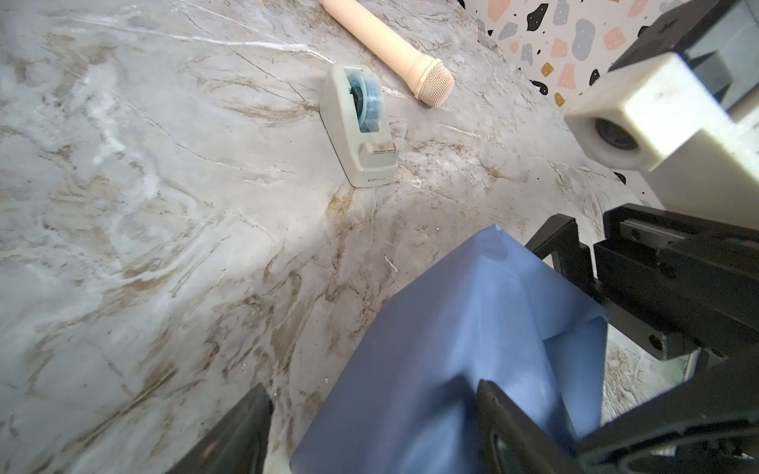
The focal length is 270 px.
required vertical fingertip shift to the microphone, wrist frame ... Up 127 mm
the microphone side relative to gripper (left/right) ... Right
